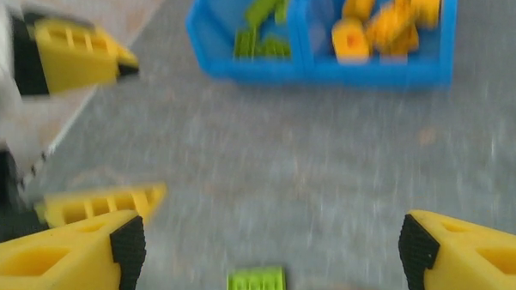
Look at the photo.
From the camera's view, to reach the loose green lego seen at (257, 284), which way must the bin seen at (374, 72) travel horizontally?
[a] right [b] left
b
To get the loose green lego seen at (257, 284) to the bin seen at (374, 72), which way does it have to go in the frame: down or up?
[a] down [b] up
b
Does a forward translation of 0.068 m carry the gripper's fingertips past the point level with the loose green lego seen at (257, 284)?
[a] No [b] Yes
a
